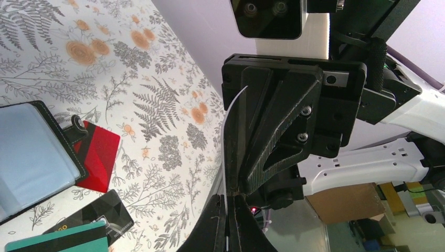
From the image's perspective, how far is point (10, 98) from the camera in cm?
23.9

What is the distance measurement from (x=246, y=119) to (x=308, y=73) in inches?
1.85

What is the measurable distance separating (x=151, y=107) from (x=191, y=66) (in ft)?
0.716

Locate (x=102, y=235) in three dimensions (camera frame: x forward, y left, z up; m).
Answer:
(0.255, 0.138, -0.125)

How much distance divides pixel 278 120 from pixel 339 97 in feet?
0.199

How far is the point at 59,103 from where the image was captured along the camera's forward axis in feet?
0.913

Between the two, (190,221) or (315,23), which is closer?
(315,23)

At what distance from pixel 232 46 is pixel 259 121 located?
55.3 cm

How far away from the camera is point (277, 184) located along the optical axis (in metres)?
0.414

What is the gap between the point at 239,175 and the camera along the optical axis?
0.112m

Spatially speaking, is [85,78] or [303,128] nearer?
[303,128]

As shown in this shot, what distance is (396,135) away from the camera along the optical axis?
2.099ft

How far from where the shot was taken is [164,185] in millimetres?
356

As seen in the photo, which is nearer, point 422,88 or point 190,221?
point 422,88

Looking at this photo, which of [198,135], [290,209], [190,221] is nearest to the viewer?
[190,221]

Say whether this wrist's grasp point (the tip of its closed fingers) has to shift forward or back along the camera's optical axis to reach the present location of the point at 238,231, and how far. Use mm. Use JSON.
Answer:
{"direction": "back", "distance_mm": 30}

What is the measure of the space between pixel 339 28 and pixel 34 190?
1.035 feet

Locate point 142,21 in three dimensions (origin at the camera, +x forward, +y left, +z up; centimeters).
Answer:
(49.1, 17.6, 22.6)

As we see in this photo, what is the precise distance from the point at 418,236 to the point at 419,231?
0.086m

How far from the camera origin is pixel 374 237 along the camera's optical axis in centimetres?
406.5

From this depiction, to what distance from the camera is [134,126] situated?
356mm

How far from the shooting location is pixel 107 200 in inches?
10.91

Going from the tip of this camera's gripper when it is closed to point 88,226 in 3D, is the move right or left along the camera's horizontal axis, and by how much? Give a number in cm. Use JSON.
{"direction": "left", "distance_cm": 15.1}

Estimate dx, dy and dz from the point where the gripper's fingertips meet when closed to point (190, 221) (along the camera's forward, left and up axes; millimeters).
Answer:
(273, 56, -122)

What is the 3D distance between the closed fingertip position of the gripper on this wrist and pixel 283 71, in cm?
9.2

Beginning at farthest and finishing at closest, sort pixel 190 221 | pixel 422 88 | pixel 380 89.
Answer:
pixel 190 221, pixel 422 88, pixel 380 89

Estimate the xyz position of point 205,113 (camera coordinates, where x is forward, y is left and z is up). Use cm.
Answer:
(54.3, 4.3, 2.8)
